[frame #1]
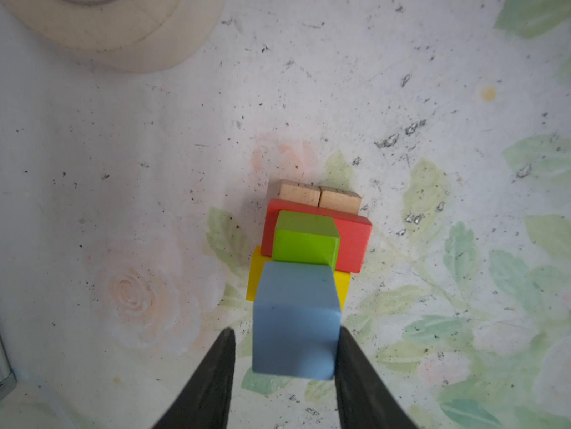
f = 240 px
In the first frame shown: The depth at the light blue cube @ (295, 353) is 8.6 cm.
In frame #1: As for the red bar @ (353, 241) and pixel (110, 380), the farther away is pixel (110, 380).
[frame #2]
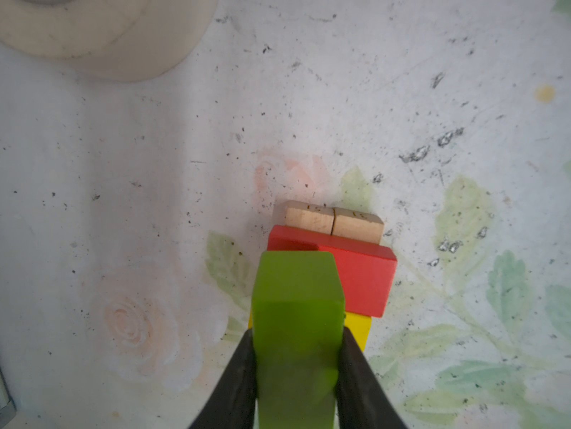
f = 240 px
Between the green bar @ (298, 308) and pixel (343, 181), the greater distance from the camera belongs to pixel (343, 181).
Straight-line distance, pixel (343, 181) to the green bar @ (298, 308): 7.7 cm.
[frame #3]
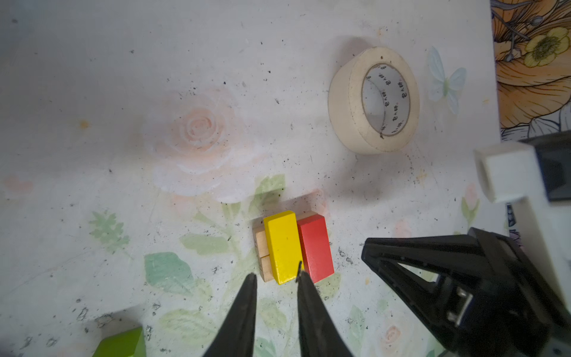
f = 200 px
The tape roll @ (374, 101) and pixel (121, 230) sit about 31.9 cm from each other.
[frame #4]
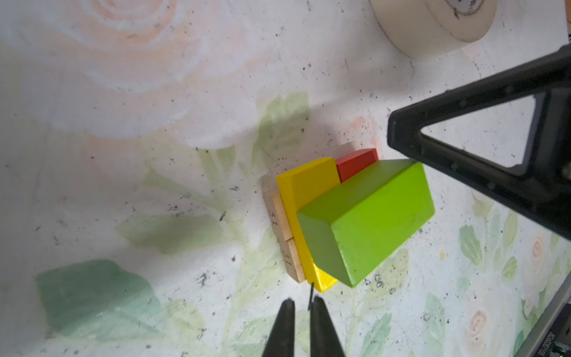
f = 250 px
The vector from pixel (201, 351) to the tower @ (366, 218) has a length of 10.7 cm.
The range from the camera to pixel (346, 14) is 17.2 cm.
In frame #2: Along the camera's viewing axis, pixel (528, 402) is 14.6 cm out.
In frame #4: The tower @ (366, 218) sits 10.6 cm from the camera.
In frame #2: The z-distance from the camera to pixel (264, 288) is 7.8 cm.
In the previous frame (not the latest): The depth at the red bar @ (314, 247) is 20.8 cm.
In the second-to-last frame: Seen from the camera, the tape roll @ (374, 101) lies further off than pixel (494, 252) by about 13.5 cm.
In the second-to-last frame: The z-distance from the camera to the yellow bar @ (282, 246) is 19.5 cm.
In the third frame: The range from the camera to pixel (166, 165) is 18.3 cm.
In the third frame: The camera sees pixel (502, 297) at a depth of 12.4 cm.
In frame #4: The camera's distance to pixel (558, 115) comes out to 8.4 cm.
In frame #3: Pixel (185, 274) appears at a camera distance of 19.0 cm.
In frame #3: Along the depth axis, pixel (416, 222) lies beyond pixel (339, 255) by 5.5 cm.
